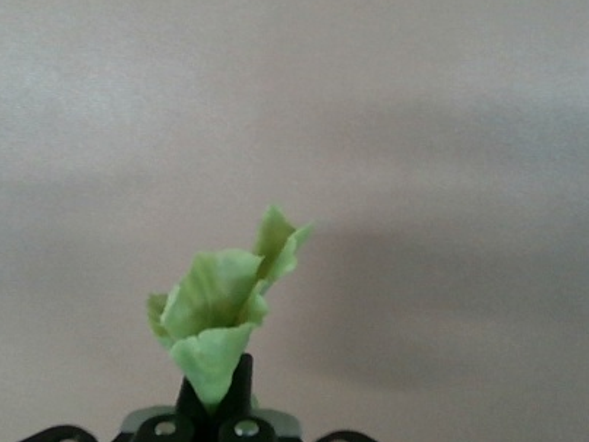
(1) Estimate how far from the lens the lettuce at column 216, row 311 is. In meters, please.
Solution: I'd estimate 0.146m.
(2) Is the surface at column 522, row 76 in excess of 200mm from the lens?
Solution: yes
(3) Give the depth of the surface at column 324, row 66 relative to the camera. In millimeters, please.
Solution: I'd say 304mm.
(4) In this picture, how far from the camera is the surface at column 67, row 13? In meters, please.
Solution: 0.296m.
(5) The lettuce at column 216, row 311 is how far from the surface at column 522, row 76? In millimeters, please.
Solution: Around 238mm, point to point.
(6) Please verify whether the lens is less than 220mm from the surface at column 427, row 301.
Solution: no
